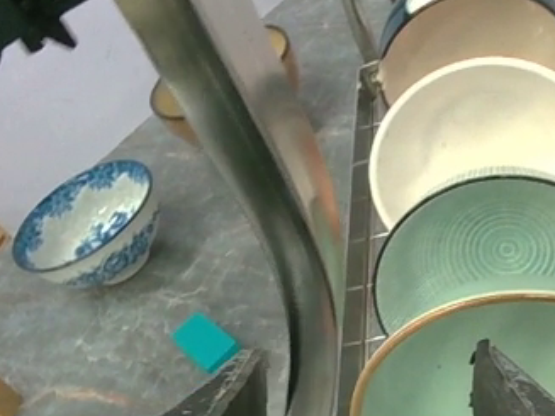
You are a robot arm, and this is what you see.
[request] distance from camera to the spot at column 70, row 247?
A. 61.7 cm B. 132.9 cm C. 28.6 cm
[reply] A. 61.7 cm
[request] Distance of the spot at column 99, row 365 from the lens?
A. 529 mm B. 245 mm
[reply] A. 529 mm
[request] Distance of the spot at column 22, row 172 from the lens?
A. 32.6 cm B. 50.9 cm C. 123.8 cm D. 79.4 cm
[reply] D. 79.4 cm
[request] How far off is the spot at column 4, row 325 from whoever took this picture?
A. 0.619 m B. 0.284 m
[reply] A. 0.619 m
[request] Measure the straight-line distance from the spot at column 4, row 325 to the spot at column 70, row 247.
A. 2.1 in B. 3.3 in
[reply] B. 3.3 in
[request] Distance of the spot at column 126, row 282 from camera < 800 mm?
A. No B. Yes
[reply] B. Yes
